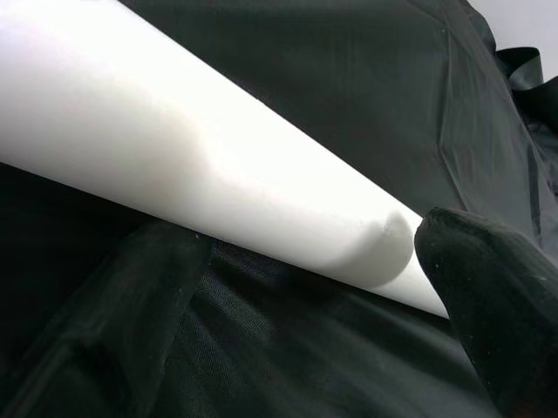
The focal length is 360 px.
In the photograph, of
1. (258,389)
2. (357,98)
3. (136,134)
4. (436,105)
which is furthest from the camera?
(436,105)

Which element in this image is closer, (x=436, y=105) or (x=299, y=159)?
(x=299, y=159)

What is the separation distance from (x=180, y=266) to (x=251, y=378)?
0.151 ft

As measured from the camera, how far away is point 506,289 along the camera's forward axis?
0.06 metres

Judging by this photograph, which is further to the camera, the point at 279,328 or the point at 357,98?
the point at 357,98

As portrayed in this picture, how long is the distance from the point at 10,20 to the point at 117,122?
0.064 feet

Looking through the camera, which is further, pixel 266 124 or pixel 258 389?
pixel 258 389

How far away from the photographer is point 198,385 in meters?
0.09

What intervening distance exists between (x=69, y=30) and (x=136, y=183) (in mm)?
27

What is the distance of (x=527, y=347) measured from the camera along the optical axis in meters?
0.06

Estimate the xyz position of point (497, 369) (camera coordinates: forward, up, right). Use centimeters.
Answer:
(6.4, -3.0, 4.0)

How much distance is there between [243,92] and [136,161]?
28mm

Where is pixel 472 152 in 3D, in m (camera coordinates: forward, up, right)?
(0.245, 0.038, 0.134)

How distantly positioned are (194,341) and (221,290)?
0.051ft

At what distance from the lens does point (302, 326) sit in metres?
0.11

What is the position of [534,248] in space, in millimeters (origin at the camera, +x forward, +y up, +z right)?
(66, -8, 48)

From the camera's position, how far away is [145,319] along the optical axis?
6.2 centimetres

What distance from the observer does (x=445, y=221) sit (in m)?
0.09

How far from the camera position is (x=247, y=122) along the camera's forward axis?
73mm

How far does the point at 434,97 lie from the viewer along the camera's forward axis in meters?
0.22

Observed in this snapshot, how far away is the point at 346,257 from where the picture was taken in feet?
0.32

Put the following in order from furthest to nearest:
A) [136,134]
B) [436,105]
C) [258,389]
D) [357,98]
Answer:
[436,105], [357,98], [258,389], [136,134]
